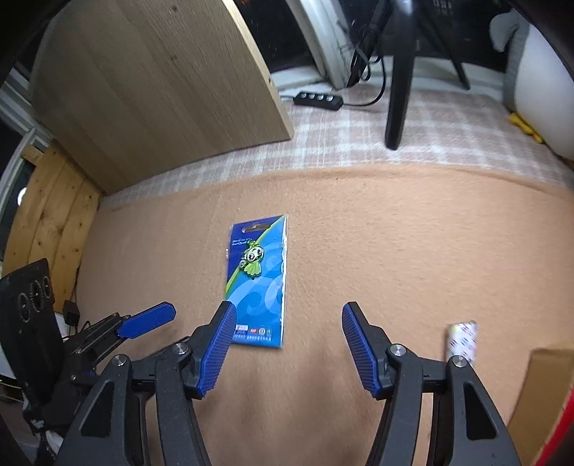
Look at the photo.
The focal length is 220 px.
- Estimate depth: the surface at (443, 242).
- The camera is 13.8 cm from the surface at (443, 242).
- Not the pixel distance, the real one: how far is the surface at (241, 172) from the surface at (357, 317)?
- Around 21.2 cm, point to point.
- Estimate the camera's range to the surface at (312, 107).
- I'd say 24.7 cm.
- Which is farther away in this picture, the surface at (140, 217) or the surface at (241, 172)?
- The surface at (140, 217).
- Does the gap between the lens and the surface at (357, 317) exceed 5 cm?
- yes
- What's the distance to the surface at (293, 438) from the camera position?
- The depth is 12.8 cm.
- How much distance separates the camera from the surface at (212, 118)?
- I'd estimate 22.5 cm.
